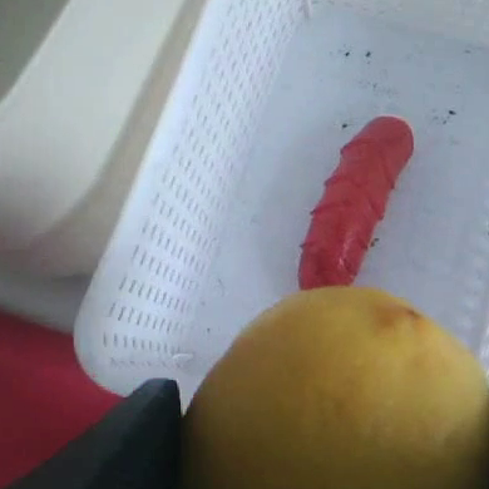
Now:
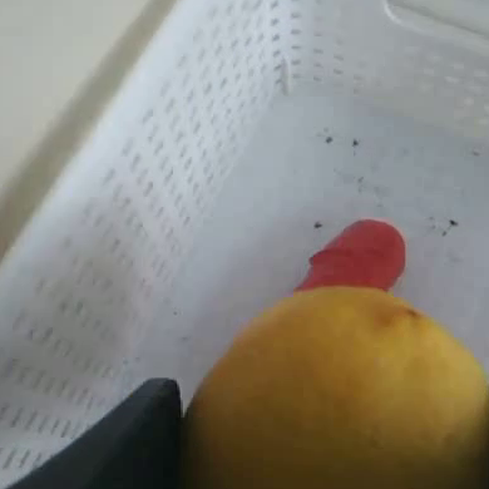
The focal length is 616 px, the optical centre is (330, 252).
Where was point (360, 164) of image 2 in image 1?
[373, 71]
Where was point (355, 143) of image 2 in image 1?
[368, 54]
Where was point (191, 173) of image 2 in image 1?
[244, 93]
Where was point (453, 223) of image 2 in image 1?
[451, 113]
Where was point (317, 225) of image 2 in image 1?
[344, 125]
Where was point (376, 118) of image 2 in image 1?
[384, 30]
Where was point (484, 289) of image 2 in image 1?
[478, 162]
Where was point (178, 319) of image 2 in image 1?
[245, 206]
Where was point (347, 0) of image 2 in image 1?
out of view
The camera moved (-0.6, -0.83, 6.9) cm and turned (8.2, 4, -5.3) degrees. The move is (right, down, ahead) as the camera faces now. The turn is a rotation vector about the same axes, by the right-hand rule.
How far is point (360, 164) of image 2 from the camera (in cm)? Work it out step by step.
Match in image 1: (373, 71)
Lens distortion: small
Without the rotation = (373, 71) rotated by (-8.2, -4, 5.3) degrees = (341, 166)
Shift in x = 341 - 360 = -19 px
Pixels from centre = 341 - 330 = 11 px
Depth = (focal length · move right - pixels from centre · move ahead) / shift = (616 · (-0.6) - 11 · 6.9) / (-19) = (-369.6 - 75.9) / (-19) = -445.5 / (-19) = 23.4 cm
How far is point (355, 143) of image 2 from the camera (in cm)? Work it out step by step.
Match in image 1: (368, 54)
Lens distortion: small
Without the rotation = (368, 54) rotated by (-8.2, -4, 5.3) degrees = (338, 150)
Shift in x = 338 - 355 = -17 px
Pixels from centre = 338 - 330 = 8 px
Depth = (focal length · move right - pixels from centre · move ahead) / shift = (616 · (-0.6) - 8 · 6.9) / (-17) = (-369.6 - 55.2) / (-17) = -424.8 / (-17) = 25.0 cm
